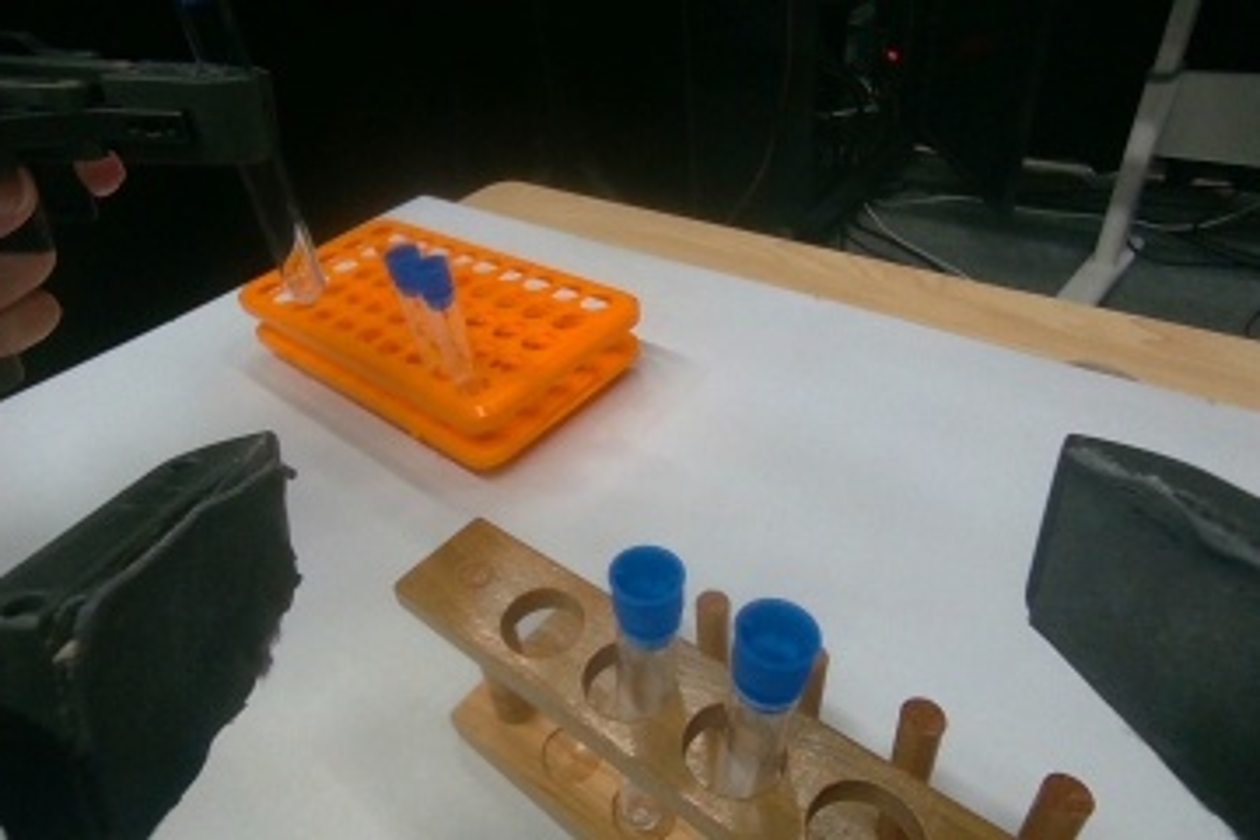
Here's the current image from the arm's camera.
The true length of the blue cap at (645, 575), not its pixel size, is 2 cm.
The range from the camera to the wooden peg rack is 21 cm.
